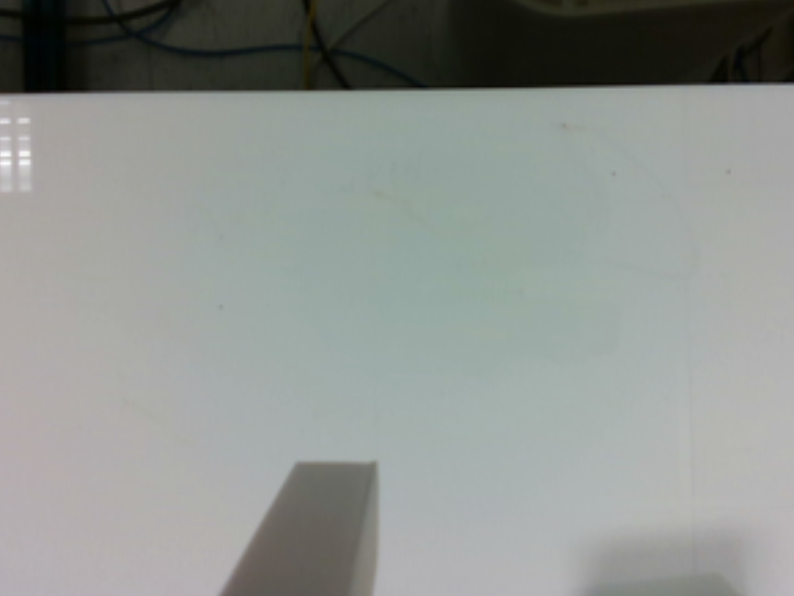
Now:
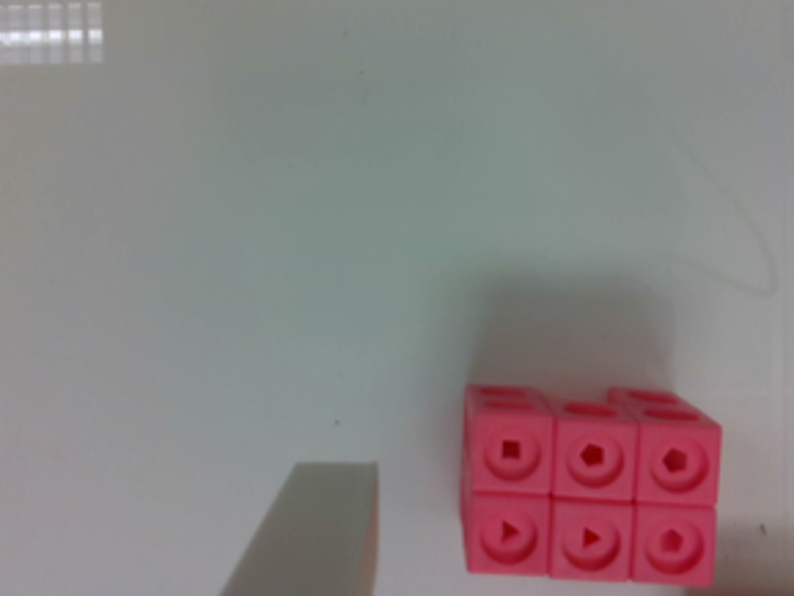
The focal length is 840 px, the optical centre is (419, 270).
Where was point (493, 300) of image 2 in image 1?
out of view
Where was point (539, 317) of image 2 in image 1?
out of view
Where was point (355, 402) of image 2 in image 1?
out of view
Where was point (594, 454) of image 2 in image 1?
out of view
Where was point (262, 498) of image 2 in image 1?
out of view
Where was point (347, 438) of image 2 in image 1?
out of view
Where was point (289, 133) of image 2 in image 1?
out of view
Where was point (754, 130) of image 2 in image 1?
out of view
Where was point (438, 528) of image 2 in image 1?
out of view
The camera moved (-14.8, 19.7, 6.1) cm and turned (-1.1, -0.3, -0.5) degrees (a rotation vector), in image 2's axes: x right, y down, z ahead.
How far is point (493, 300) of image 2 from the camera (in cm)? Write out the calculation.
Match in image 1: out of view, so can't triangulate
Depth by eye ≈ 23.8 cm
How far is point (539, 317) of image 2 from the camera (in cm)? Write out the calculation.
Match in image 1: out of view, so can't triangulate
Depth by eye ≈ 23.8 cm
